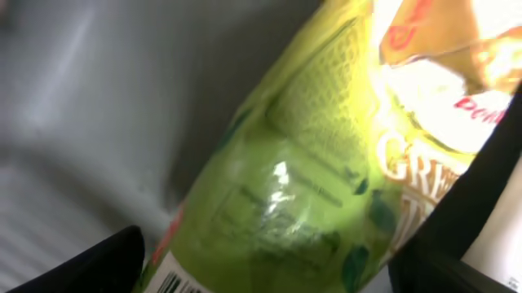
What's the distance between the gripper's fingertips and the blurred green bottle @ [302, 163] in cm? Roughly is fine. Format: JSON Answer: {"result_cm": 4}
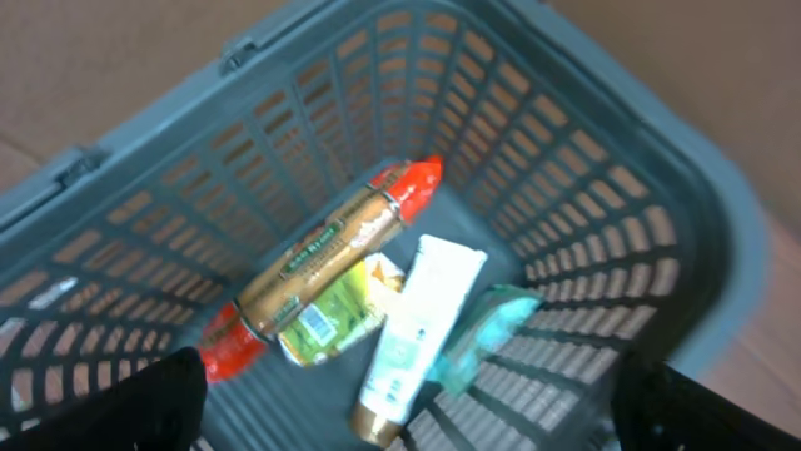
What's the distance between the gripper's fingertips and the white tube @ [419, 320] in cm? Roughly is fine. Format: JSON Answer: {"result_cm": 32}
